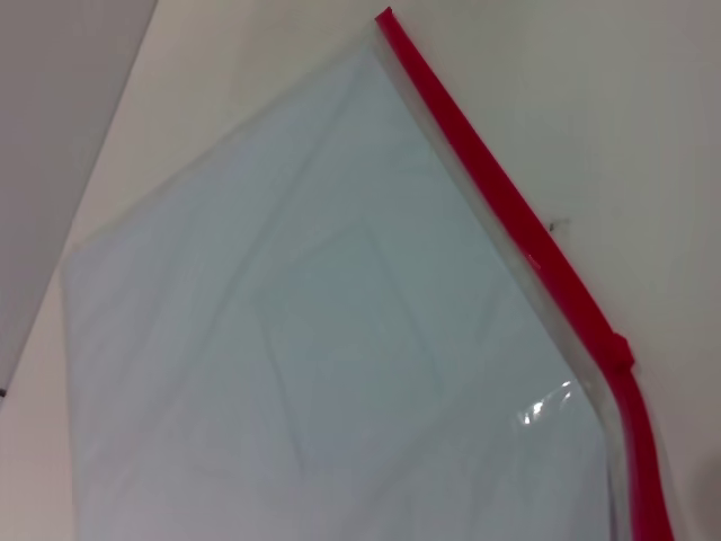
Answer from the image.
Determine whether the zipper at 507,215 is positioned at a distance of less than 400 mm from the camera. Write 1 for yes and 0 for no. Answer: 1
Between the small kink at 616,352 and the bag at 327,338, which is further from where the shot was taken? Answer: the bag
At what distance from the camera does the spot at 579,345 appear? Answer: about 217 mm
